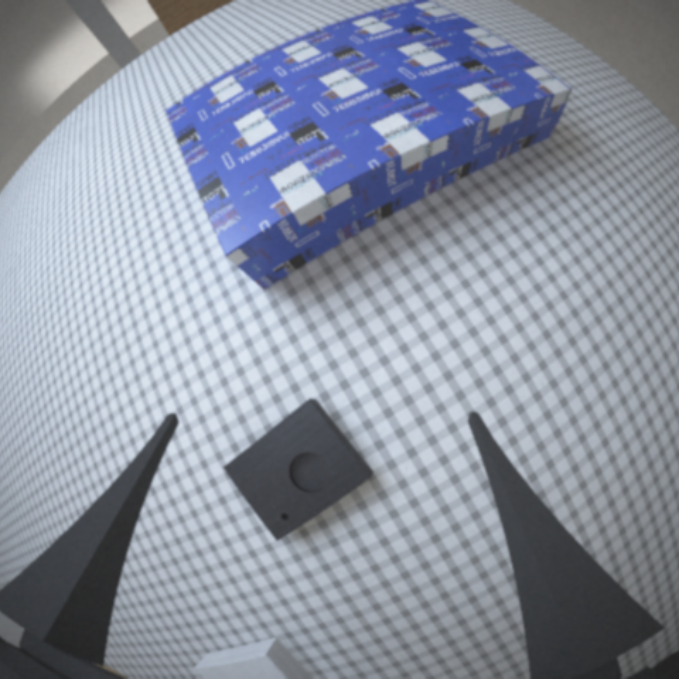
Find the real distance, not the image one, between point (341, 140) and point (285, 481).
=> Around 18.7 cm.
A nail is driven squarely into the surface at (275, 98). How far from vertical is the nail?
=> Around 0 deg.
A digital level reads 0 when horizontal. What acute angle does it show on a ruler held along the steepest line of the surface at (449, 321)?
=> Around 0 deg.
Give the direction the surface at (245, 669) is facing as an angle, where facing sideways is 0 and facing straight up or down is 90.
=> Around 90 deg.
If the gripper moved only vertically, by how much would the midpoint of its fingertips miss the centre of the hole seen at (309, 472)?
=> Around 3.5 cm.
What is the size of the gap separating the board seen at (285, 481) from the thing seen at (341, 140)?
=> Around 7.6 cm.
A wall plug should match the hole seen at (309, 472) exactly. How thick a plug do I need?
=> Around 2.2 cm.
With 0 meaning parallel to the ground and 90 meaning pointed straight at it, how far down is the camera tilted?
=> Around 75 deg.
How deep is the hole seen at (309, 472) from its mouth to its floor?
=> Around 0.5 cm.
